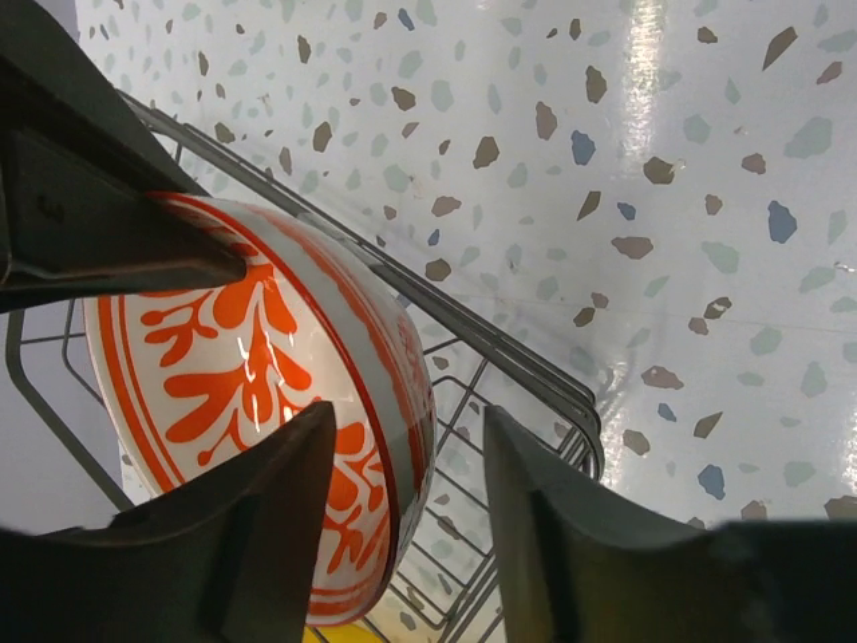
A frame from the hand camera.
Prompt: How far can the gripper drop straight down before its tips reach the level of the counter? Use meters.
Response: 0.174

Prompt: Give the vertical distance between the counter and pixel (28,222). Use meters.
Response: 0.254

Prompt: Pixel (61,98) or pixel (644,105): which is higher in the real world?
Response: pixel (61,98)

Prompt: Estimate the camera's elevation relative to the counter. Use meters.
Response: 0.293

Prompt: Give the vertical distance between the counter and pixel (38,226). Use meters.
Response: 0.253

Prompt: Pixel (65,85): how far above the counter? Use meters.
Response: 0.239

